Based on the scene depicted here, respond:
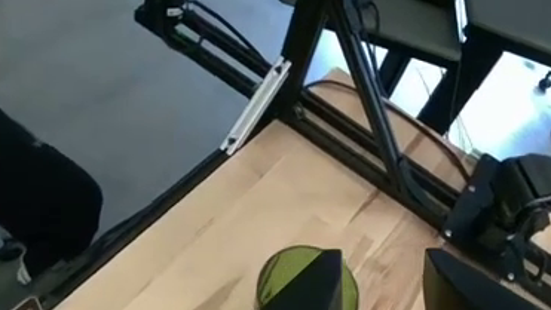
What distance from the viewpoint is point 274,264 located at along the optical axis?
423mm

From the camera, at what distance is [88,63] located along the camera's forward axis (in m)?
1.990

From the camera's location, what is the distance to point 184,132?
1.858 meters

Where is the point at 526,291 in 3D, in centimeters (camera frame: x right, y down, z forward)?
(36.4, 19.8, 64.3)

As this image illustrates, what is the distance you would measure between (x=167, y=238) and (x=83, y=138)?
1.275m

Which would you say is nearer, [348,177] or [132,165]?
[348,177]

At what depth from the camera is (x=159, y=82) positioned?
200.4cm

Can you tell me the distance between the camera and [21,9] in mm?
2100

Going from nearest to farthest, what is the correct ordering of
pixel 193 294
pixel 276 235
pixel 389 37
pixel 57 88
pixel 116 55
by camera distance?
1. pixel 193 294
2. pixel 276 235
3. pixel 389 37
4. pixel 57 88
5. pixel 116 55

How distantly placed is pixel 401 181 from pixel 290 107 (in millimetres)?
203

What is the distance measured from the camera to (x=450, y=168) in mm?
771

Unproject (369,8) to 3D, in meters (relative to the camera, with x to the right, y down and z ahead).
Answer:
(0.178, -0.275, 0.906)

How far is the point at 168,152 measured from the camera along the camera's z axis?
70.24 inches

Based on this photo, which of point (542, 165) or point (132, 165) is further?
point (132, 165)

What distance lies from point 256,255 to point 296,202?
0.341ft

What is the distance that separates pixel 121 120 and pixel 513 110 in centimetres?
191.9

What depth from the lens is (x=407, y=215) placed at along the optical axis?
69.4cm
